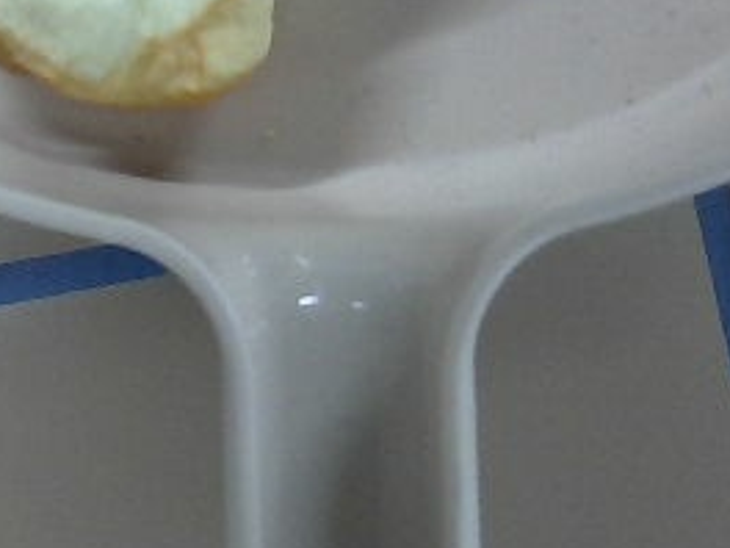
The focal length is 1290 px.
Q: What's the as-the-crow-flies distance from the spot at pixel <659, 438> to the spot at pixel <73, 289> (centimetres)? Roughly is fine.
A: 17 cm
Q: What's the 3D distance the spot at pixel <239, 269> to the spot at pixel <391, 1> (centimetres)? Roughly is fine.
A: 8 cm
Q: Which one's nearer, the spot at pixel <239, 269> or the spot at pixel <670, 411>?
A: The spot at pixel <239, 269>
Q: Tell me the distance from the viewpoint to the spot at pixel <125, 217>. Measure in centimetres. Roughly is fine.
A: 15 cm
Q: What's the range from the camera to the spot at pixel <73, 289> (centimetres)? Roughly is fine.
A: 35 cm
